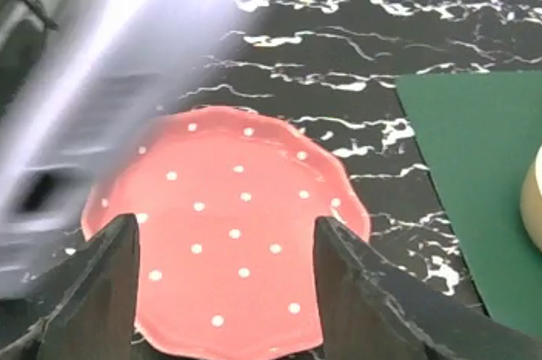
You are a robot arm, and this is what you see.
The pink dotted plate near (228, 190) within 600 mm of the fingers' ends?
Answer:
yes
